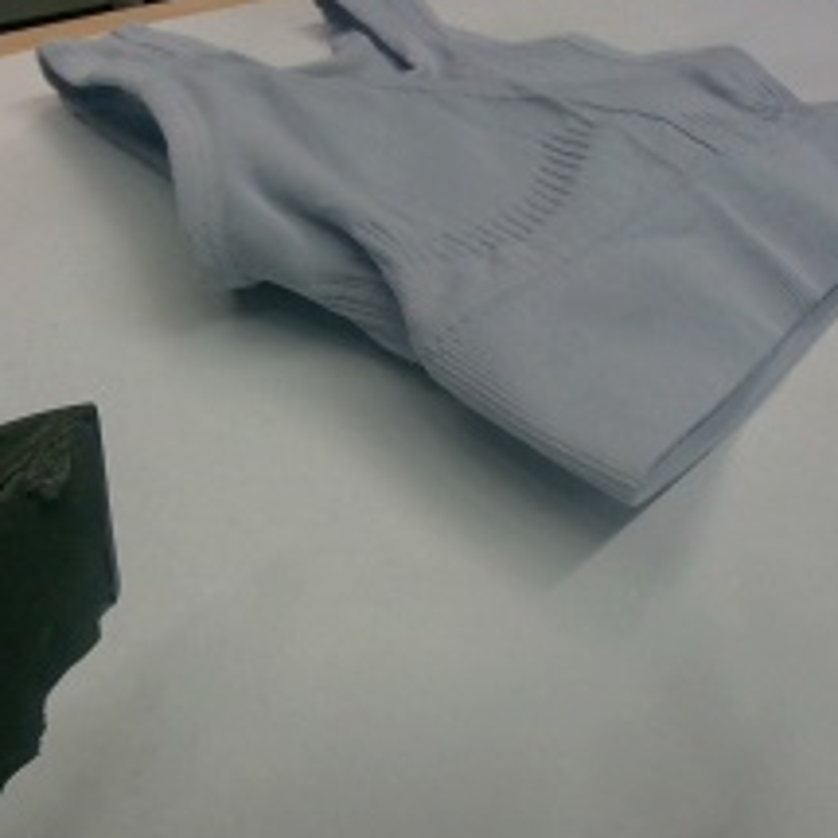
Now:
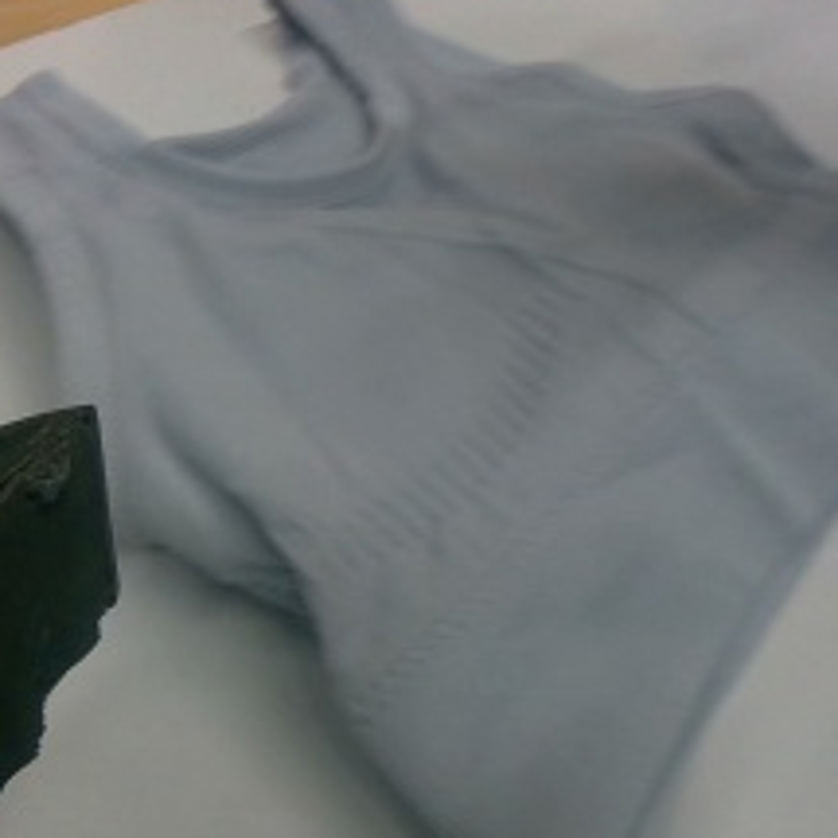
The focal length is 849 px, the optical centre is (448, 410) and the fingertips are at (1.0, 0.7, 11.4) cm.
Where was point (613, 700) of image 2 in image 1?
[652, 370]
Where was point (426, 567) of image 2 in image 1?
[488, 267]
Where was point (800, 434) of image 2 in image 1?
[803, 233]
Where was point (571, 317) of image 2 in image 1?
[596, 137]
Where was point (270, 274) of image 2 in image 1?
[340, 106]
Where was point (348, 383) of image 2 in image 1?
[411, 172]
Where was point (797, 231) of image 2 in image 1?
[787, 128]
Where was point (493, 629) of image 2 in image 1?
[547, 309]
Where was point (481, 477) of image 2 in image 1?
[527, 228]
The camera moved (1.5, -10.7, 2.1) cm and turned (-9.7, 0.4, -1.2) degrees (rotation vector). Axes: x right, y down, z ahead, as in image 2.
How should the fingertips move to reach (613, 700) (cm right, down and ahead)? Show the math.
In image 1: (652, 370)
Lens distortion: small
Without the rotation = (652, 370) rotated by (9.7, -0.4, 1.2) degrees = (653, 228)
Disparity in y = 228 - 700 = -472 px
Pixels from centre = 228 - 410 = -182 px
Depth = (focal length · move down - pixels from centre · move ahead) / disparity = (849 · (-10.7) - (-182) · 2.1) / (-472) = (-9084.3 - (-382.2)) / (-472) = -8702.1 / (-472) = 18.4 cm
Right of the camera = (x - centre x) · depth / focal length = (613 - 448) · 18.4 / 849 = 3.6 cm
Down from the camera = (y - centre y) · depth / focal length = (700 - 410) · 18.4 / 849 = 6.3 cm
From the fingertips = (right, down, depth) - fingertips = (3.6, 6.3, 18.4) - (1.0, 0.7, 11.4) = (2.6, 5.6, 7.0) cm
Between the fingers? no
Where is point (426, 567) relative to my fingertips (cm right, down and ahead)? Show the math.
In image 1: (488, 267)
Lens distortion: small
Without the rotation = (488, 267) rotated by (9.7, -0.4, 1.2) degrees = (488, 114)
Disparity in y = 114 - 567 = -453 px
Pixels from centre = 114 - 410 = -296 px
Depth = (focal length · move down - pixels from centre · move ahead) / disparity = (849 · (-10.7) - (-296) · 2.1) / (-453) = (-9084.3 - (-621.6)) / (-453) = -8462.7 / (-453) = 18.7 cm
Right of the camera = (x - centre x) · depth / focal length = (426 - 448) · 18.7 / 849 = -0.5 cm
Down from the camera = (y - centre y) · depth / focal length = (567 - 410) · 18.7 / 849 = 3.5 cm
From the fingertips = (right, down, depth) - fingertips = (-0.5, 3.5, 18.7) - (1.0, 0.7, 11.4) = (-1.5, 2.8, 7.3) cm
Between the fingers? no
